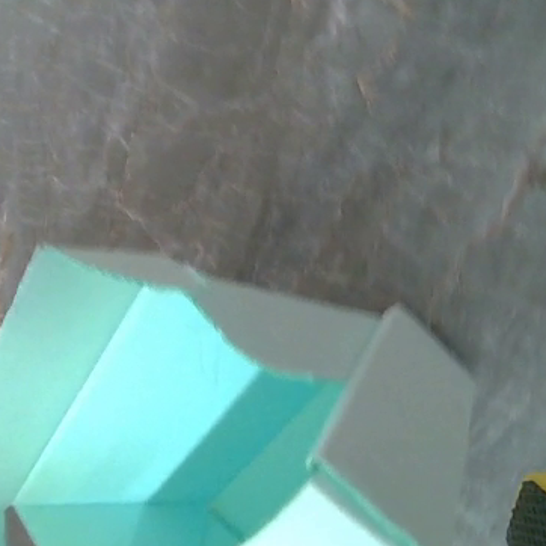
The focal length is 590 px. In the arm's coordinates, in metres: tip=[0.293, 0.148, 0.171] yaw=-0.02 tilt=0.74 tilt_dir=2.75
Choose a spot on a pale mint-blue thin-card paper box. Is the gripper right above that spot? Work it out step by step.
Pale mint-blue thin-card paper box: pixel (234, 451)
Spot straight below the gripper: (501, 306)
Offset right in the picture ≈ -0.101 m
Offset up in the picture ≈ -0.081 m
Picture right, in the arm's axes = (cos(yaw), sin(yaw)) = (cos(-0.02), sin(-0.02)) = (1.000, -0.020)
Picture up, in the arm's axes = (-sin(yaw), cos(yaw)) = (0.020, 1.000)
Move = offset right · picture right + offset up · picture up = -0.101 · (1.000, -0.020) + (-0.081) · (0.020, 1.000) = (-0.103, -0.079) m
New position = tip + move = (0.293, 0.148) + (-0.103, -0.079) = (0.190, 0.069) m
Length of the move = √((-0.103)² + (-0.079)²) = 0.130 m
Lined up (within 0.02 m)? 0.130 ≥ 0.02, so no
